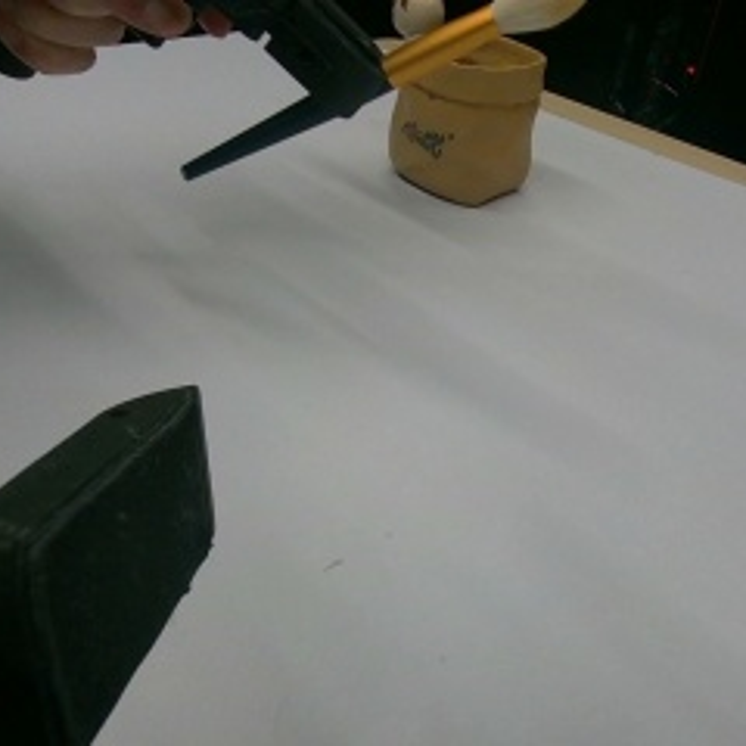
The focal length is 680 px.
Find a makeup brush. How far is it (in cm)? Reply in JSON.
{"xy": [421, 48], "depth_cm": 25.3}
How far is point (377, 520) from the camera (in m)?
0.210
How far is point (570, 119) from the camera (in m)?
0.571
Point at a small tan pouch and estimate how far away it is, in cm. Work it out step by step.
Position in the image: (461, 116)
Edge pixels: (397, 107), (529, 128)
Size in the image = sqrt((529 - 397)^2 + (128 - 107)^2) = 134 px
Physical size ≈ 7.5 cm
Distance from the camera = focal length * physical size / size in the image = 680 * 7.5 / 134 = 38.1 cm
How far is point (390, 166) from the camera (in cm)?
42.0
